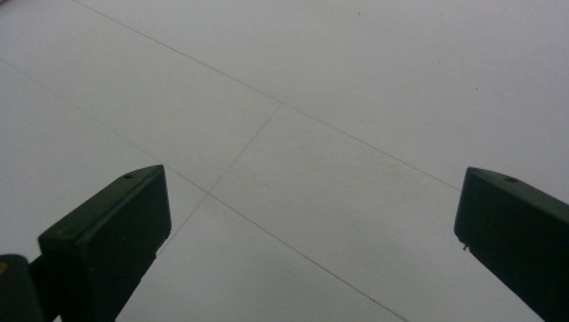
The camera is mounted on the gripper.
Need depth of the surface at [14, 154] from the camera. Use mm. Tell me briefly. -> Maybe 218 millimetres.
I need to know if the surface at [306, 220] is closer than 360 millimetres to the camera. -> Yep
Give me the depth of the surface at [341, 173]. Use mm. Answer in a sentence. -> Its depth is about 206 millimetres.
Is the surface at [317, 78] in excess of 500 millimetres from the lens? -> Nope
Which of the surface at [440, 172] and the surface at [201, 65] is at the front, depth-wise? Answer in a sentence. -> The surface at [440, 172] is nearer.
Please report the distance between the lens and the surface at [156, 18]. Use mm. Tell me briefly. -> Approximately 289 millimetres.
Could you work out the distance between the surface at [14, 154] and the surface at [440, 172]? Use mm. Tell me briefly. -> 314 millimetres
